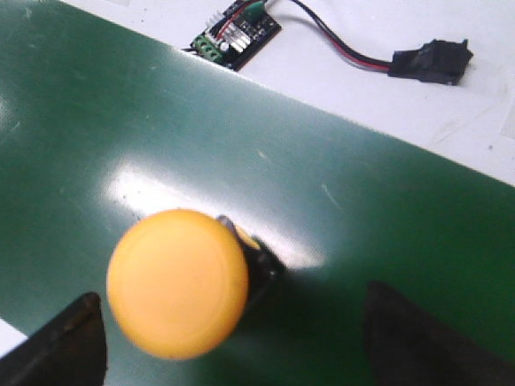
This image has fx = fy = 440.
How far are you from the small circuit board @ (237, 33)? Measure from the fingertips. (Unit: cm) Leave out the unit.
20.9
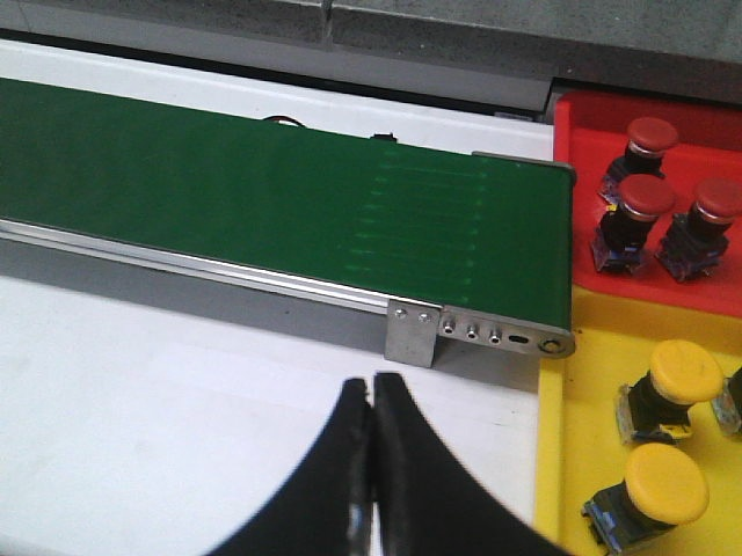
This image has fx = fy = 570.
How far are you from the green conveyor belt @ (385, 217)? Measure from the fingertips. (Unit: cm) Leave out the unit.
28.7
